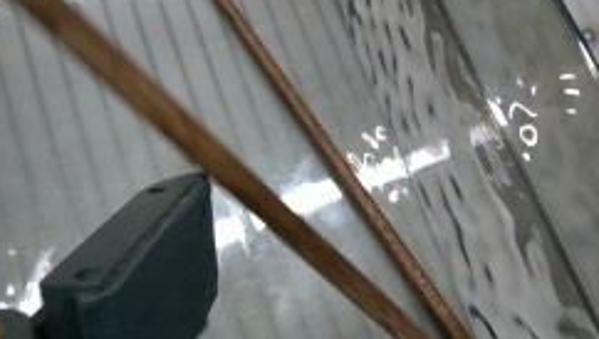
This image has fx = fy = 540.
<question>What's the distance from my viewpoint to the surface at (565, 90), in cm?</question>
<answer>Around 16.1 centimeters</answer>
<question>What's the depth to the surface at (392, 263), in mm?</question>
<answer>Around 200 millimeters</answer>
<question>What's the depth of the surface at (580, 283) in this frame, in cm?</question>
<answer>Around 12.8 centimeters</answer>
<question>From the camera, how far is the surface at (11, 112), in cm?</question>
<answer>Around 20.5 centimeters</answer>
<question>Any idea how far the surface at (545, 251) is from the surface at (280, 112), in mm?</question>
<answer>Around 114 millimeters</answer>
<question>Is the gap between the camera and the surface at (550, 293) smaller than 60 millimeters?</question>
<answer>No</answer>
